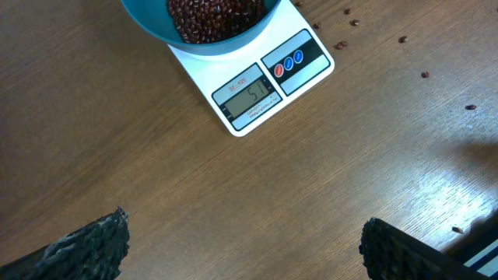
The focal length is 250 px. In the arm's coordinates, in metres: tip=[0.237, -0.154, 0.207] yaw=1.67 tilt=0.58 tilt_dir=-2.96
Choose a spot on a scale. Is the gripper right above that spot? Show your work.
Scale: pixel (257, 86)
Going straight down, the gripper lands at: (257, 189)
Error right in the image ≈ -0.001 m
Error up in the image ≈ 0.124 m
Image right, in the arm's axes = (cos(yaw), sin(yaw)) = (cos(1.67), sin(1.67)) = (-0.099, 0.995)
Image up, in the arm's axes = (-sin(yaw), cos(yaw)) = (-0.995, -0.099)
Move = error right * image right + error up * image up = -0.001 * (-0.099, 0.995) + 0.124 * (-0.995, -0.099) = (-0.123, -0.013) m
Goal = tip + move = (0.237, -0.154) + (-0.123, -0.013) = (0.114, -0.167) m
Distance to move = sqrt((-0.123)^2 + (-0.013)^2) = 0.124 m
Lined up (within 0.02 m)? 0.124 >= 0.02, so no
